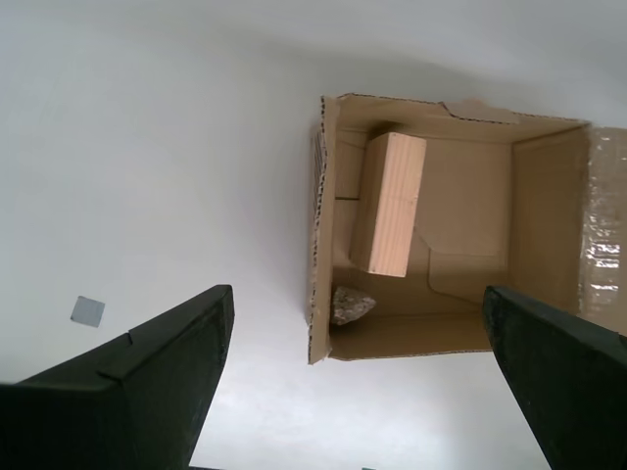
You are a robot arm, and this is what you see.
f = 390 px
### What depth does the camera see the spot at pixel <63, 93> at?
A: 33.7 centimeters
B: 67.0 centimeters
A

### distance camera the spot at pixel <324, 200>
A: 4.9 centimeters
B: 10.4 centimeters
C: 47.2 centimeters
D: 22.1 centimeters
D

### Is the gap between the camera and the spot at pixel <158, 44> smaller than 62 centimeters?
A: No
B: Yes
B

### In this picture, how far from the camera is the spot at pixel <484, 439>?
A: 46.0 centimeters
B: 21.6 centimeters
A

